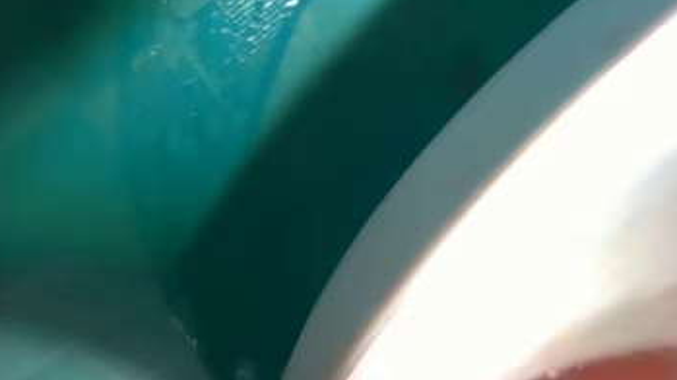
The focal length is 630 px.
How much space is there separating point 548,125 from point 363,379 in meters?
0.04

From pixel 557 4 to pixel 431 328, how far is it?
0.05 meters

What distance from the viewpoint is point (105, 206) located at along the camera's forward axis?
0.07 m

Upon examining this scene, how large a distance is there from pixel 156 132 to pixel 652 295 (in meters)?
0.08

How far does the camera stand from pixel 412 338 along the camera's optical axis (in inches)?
3.68

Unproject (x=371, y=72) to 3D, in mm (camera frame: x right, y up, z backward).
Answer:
(3, 13, -73)

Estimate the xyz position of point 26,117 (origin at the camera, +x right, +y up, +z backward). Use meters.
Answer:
(-0.032, 0.008, -0.062)

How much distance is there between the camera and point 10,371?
7.8cm

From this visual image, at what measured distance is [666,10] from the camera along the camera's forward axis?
7.8cm

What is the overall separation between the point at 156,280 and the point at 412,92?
3.9cm

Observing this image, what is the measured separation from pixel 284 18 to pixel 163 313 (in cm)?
4.1

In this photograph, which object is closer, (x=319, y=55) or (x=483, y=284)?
(x=319, y=55)

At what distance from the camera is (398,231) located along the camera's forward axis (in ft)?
0.27

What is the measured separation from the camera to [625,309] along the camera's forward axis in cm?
10.4

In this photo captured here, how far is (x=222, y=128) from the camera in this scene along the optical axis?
0.07 metres

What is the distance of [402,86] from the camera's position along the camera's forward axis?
7.5cm

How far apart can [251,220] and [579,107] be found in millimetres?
43

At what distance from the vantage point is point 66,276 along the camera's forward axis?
0.240ft

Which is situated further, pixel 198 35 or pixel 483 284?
pixel 483 284

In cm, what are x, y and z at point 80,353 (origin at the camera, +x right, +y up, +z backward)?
(-3.5, -2.2, -8.0)

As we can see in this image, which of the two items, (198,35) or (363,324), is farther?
(363,324)
